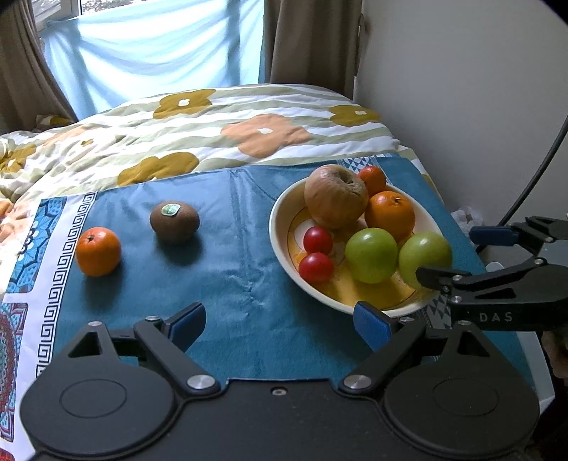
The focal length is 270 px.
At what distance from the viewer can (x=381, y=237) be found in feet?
0.770

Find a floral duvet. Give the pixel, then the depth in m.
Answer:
(249, 131), 0.822 m

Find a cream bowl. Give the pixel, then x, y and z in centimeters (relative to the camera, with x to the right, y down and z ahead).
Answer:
(280, 213), at (0.1, -3.6, 28.8)

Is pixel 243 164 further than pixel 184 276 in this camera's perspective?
Yes

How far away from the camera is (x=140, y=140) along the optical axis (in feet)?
2.697

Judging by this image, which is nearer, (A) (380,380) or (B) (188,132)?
(A) (380,380)

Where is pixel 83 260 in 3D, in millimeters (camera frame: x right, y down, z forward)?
(-212, 15, 228)

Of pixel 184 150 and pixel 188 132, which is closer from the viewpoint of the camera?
pixel 184 150

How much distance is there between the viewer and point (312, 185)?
27.7 cm

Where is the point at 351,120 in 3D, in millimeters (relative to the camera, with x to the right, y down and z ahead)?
(278, -481, 910)

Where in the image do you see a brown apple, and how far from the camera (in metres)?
(336, 197), 0.262 metres

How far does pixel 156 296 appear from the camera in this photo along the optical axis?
24.6cm

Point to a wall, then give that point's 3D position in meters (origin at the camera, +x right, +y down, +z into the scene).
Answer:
(462, 89), at (0.627, -0.540, 0.626)

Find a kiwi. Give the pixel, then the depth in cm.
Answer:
(174, 221), 26.9 cm

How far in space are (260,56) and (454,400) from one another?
1675 millimetres

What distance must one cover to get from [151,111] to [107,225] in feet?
3.053

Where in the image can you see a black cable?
(547, 158)

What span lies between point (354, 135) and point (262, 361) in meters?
0.830

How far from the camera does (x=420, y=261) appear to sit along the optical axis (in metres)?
0.214

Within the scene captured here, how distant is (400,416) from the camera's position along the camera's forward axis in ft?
0.148

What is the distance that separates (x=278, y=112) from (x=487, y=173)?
0.790 metres

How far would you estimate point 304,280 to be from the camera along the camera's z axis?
24.5cm

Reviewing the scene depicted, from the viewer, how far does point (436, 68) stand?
2.286 ft
